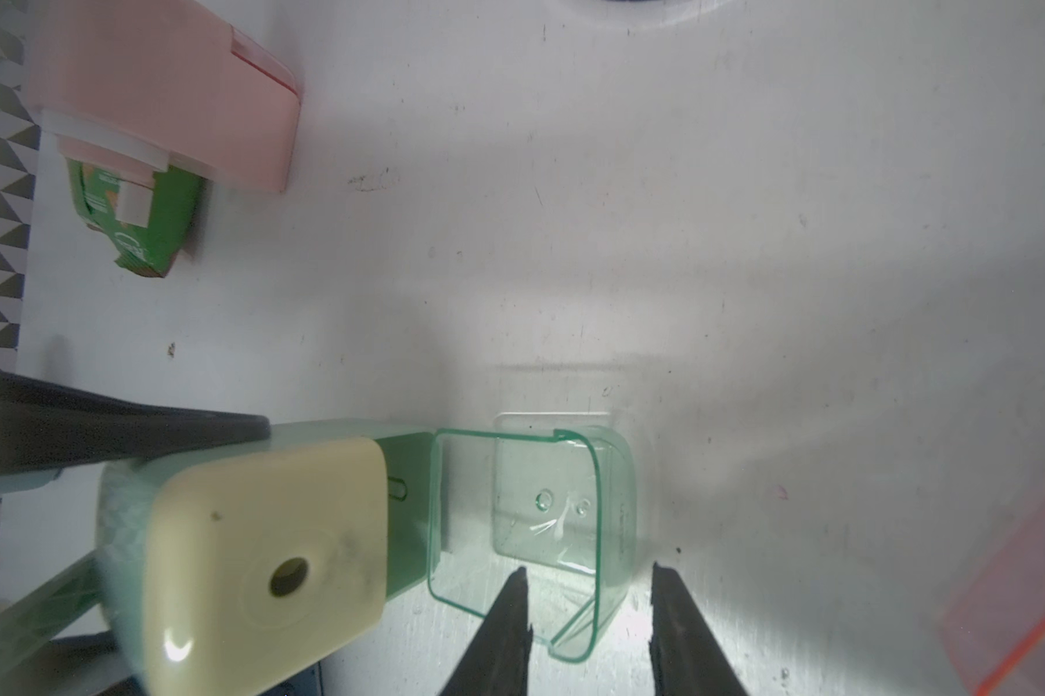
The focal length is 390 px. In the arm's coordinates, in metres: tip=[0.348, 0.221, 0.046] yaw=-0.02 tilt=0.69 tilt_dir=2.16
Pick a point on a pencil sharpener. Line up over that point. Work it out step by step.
Pencil sharpener: pixel (254, 561)
Where the gripper would land: (621, 537)
Gap right in the picture: about -0.076 m
Gap up in the picture: about 0.002 m
Picture right, in the arm's axes = (cos(yaw), sin(yaw)) = (cos(-0.02), sin(-0.02)) = (1.000, -0.020)
Picture up, in the arm's axes = (-sin(yaw), cos(yaw)) = (0.020, 1.000)
Move = gap right * picture right + gap up * picture up = -0.076 * (1.000, -0.020) + 0.002 * (0.020, 1.000) = (-0.076, 0.004) m
Goal = tip + move = (0.348, 0.221) + (-0.076, 0.004) = (0.272, 0.225) m
Distance to move = sqrt((-0.076)^2 + 0.004^2) = 0.076 m
Lined up to begin with (within 0.02 m)? 0.076 >= 0.02, so no
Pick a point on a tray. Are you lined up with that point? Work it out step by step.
Tray: pixel (546, 481)
Where the gripper would land: (621, 537)
Gap right in the picture: about -0.027 m
Gap up in the picture: about 0.014 m
Picture right, in the arm's axes = (cos(yaw), sin(yaw)) = (cos(-0.02), sin(-0.02)) = (1.000, -0.020)
Picture up, in the arm's axes = (-sin(yaw), cos(yaw)) = (0.020, 1.000)
Move = gap right * picture right + gap up * picture up = -0.027 * (1.000, -0.020) + 0.014 * (0.020, 1.000) = (-0.027, 0.015) m
Goal = tip + move = (0.348, 0.221) + (-0.027, 0.015) = (0.321, 0.236) m
Distance to move = sqrt((-0.027)^2 + 0.015^2) = 0.031 m
Lined up (within 0.02 m)? 0.031 >= 0.02, so no
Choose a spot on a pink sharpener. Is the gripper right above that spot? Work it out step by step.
Pink sharpener: pixel (158, 91)
Where the gripper would land: (621, 537)
Gap right in the picture: about -0.187 m
Gap up in the picture: about 0.162 m
Picture right, in the arm's axes = (cos(yaw), sin(yaw)) = (cos(-0.02), sin(-0.02)) = (1.000, -0.020)
Picture up, in the arm's axes = (-sin(yaw), cos(yaw)) = (0.020, 1.000)
Move = gap right * picture right + gap up * picture up = -0.187 * (1.000, -0.020) + 0.162 * (0.020, 1.000) = (-0.184, 0.166) m
Goal = tip + move = (0.348, 0.221) + (-0.184, 0.166) = (0.164, 0.387) m
Distance to move = sqrt((-0.184)^2 + 0.166^2) = 0.248 m
Lined up (within 0.02 m)? 0.248 >= 0.02, so no
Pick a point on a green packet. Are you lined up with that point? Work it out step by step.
Green packet: pixel (139, 235)
Where the gripper would land: (621, 537)
Gap right in the picture: about -0.277 m
Gap up in the picture: about 0.125 m
Picture right, in the arm's axes = (cos(yaw), sin(yaw)) = (cos(-0.02), sin(-0.02)) = (1.000, -0.020)
Picture up, in the arm's axes = (-sin(yaw), cos(yaw)) = (0.020, 1.000)
Move = gap right * picture right + gap up * picture up = -0.277 * (1.000, -0.020) + 0.125 * (0.020, 1.000) = (-0.275, 0.131) m
Goal = tip + move = (0.348, 0.221) + (-0.275, 0.131) = (0.073, 0.352) m
Distance to move = sqrt((-0.275)^2 + 0.131^2) = 0.305 m
Lined up (within 0.02 m)? 0.305 >= 0.02, so no
